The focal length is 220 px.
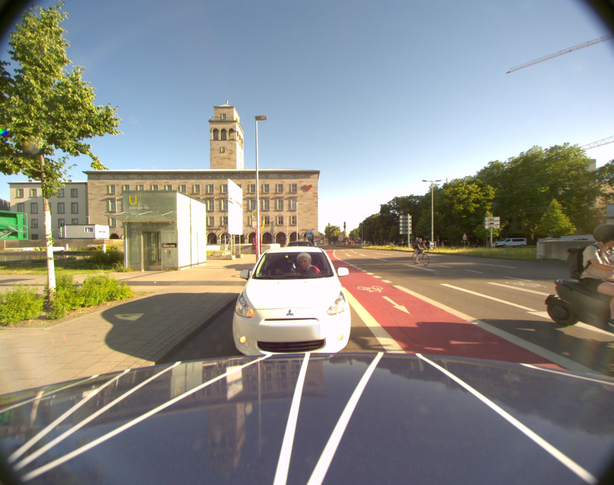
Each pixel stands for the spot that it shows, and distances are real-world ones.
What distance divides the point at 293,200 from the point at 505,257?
46.7 meters

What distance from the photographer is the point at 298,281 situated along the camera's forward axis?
4.46 metres

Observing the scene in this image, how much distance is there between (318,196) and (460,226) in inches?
1375

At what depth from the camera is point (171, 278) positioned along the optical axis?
31.7 ft

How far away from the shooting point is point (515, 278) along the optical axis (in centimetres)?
844

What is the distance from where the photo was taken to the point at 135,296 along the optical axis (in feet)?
21.2

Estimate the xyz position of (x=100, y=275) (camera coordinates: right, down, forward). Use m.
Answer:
(-10.04, 1.45, 10.41)

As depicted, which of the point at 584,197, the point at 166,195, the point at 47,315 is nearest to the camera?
the point at 47,315

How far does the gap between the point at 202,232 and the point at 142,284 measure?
20.5 feet

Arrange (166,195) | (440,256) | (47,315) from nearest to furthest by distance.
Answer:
1. (47,315)
2. (166,195)
3. (440,256)

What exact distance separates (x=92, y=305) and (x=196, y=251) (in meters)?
8.77

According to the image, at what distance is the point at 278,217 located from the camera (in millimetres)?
55898

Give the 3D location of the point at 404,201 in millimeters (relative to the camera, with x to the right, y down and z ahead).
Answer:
(34386, -15475, 76578)

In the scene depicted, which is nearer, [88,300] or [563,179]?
[88,300]

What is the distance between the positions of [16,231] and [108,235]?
1997cm

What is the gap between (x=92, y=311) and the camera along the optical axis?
4927mm

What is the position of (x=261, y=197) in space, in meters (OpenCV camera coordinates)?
(-12.13, -12.15, 55.74)

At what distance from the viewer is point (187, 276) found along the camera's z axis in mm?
10239

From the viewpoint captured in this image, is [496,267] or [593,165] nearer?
[496,267]

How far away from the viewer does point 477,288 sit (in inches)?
283

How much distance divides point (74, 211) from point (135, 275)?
73.6m

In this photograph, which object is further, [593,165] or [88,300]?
[593,165]

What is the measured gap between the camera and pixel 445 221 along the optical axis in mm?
59263
